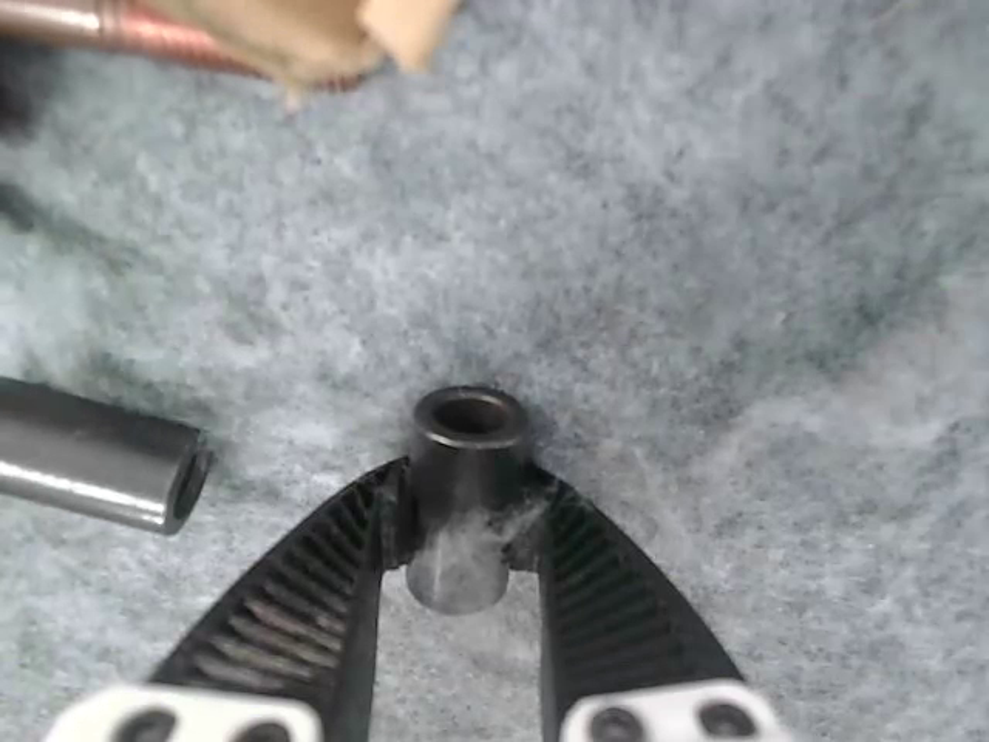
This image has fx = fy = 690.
Q1. length the black sleeve please
(in centimetres)
A1. around 3.7 cm

Q2. What does the black sleeve measure across? (in centimetres)
A2. around 2.1 cm

